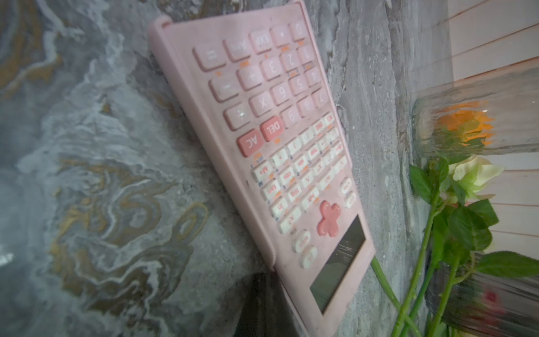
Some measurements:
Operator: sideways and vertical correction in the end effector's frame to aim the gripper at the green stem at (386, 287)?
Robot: In the gripper frame, pointing the fingers straight at the green stem at (386, 287) calls for a shift of 11.7 cm right and 8.6 cm down.
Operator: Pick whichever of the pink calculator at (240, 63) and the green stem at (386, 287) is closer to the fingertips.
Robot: Go with the pink calculator.
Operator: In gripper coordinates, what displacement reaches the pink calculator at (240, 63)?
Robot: Go 1.0 cm left, 9.0 cm up and 2.1 cm forward.
